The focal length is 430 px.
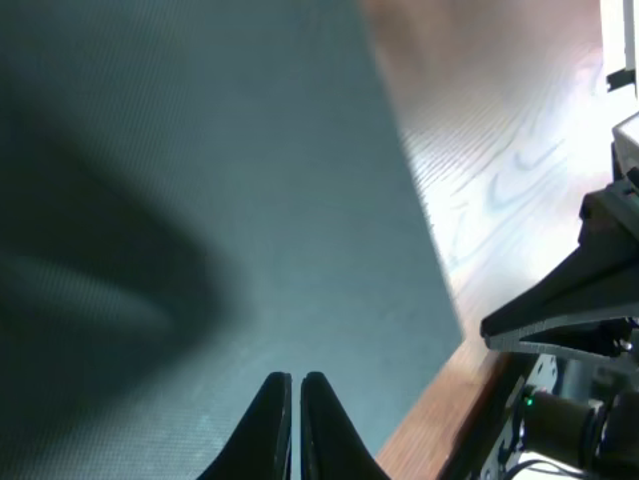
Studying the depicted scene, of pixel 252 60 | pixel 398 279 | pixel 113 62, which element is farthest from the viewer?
pixel 398 279

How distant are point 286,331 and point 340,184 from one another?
3.75 inches

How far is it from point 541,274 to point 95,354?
54.9 centimetres

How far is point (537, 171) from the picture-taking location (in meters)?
0.533

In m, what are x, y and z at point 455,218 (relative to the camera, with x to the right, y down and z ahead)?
(0.121, -0.019, 0.393)

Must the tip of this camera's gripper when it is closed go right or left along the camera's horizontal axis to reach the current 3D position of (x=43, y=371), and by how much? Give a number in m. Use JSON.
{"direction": "left", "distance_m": 0.092}

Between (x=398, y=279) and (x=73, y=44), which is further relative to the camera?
(x=398, y=279)

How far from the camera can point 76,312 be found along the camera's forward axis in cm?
15.5

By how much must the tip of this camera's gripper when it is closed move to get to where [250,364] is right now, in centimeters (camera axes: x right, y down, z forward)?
(-2.8, 2.8, 12.0)

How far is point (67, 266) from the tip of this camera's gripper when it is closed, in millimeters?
107

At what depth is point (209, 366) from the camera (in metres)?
0.198

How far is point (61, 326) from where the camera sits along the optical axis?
0.152 metres

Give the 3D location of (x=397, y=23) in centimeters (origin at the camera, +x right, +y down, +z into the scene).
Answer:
(5.5, -15.5, 31.2)

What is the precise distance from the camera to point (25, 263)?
0.471 feet

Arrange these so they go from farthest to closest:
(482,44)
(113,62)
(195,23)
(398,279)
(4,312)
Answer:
1. (482,44)
2. (398,279)
3. (195,23)
4. (113,62)
5. (4,312)

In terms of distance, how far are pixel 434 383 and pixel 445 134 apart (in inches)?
8.44

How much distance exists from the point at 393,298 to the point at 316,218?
0.107 m

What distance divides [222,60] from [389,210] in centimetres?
16.1

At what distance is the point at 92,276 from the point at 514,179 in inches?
17.60

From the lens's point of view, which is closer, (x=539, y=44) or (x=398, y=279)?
(x=398, y=279)

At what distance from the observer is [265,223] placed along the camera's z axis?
0.222 m

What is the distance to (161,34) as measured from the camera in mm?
174

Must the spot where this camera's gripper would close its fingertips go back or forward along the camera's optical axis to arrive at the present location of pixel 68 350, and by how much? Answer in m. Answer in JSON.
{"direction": "forward", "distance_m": 0.059}

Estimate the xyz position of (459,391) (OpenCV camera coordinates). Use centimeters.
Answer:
(13.4, 14.5, 42.1)

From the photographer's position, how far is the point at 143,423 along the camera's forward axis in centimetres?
17.5

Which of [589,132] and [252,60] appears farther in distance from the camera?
[589,132]

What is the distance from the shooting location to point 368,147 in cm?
29.0
